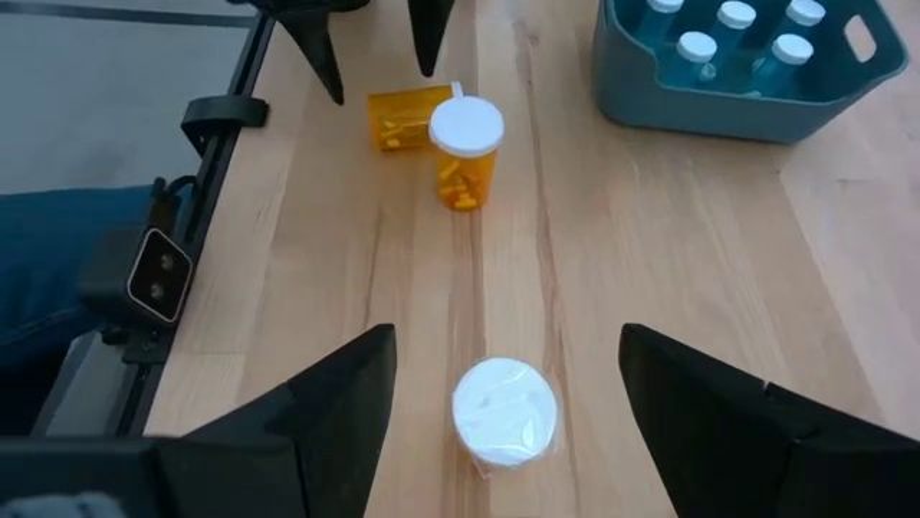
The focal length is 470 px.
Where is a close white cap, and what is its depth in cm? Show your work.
Location: (506, 412)
Endpoints: (505, 359), (505, 466)
Size in the image = 466 - 359 = 107 px
Actual size: about 4.5 cm
Distance from the camera = focal length * actual size / size in the image = 470 * 4.5 / 107 = 19.8 cm
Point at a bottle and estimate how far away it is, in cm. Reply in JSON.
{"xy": [791, 55], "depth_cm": 33.4}
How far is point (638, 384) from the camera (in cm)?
9.6
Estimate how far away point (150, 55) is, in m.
1.593
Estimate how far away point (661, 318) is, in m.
0.295
